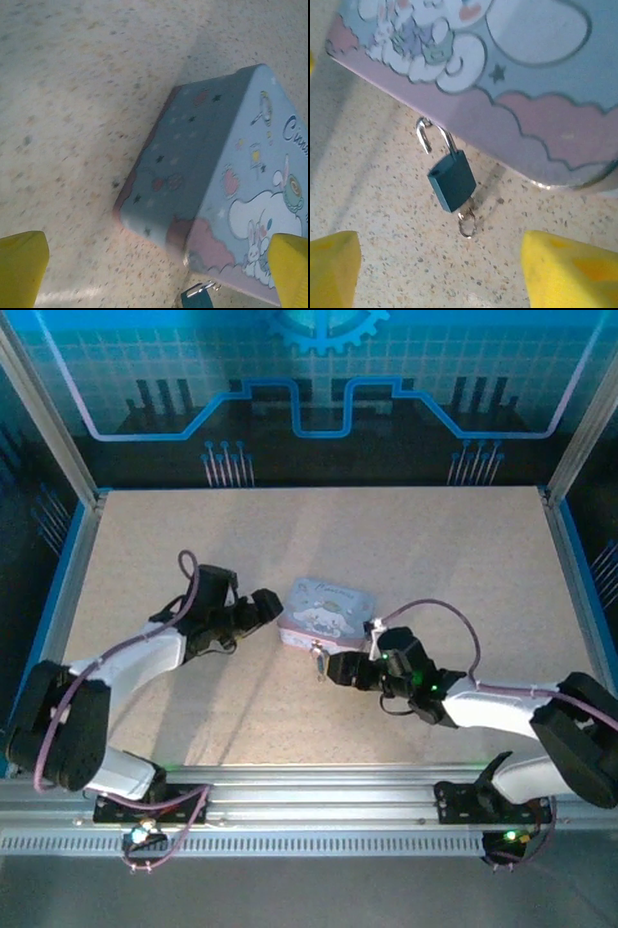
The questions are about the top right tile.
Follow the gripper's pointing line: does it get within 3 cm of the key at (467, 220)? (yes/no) No.
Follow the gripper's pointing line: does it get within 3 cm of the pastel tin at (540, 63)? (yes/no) No.
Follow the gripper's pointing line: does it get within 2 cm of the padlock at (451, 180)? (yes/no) Yes.
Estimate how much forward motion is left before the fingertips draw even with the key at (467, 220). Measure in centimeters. Looks like 5.8 cm.
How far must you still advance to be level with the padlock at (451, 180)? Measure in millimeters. Approx. 49 mm.
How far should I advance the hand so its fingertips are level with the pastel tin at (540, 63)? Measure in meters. Approximately 0.006 m.
